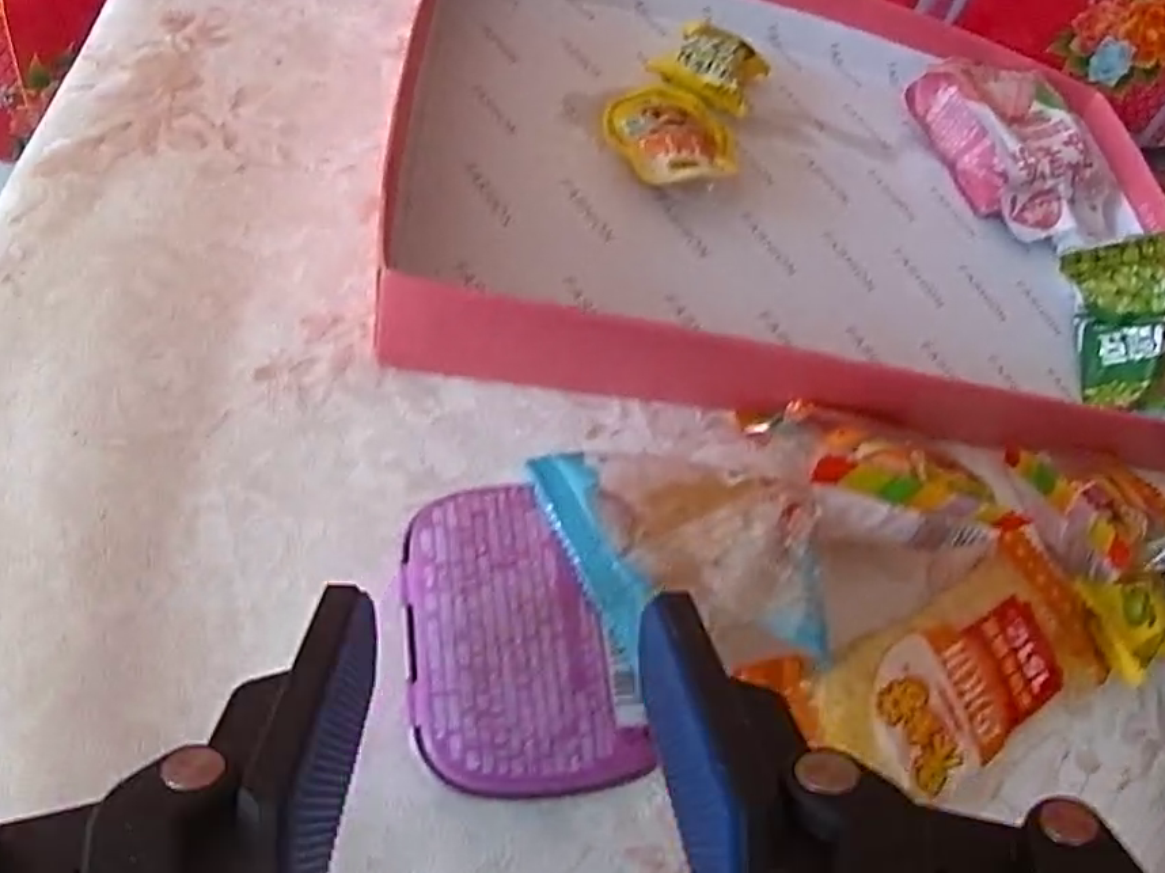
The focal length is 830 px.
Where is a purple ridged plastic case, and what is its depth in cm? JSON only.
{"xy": [508, 665], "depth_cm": 13.9}
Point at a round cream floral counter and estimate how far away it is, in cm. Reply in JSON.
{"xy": [155, 421], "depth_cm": 16.8}
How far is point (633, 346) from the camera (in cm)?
16.8
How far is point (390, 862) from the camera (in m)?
0.132
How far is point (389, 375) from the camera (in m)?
0.184
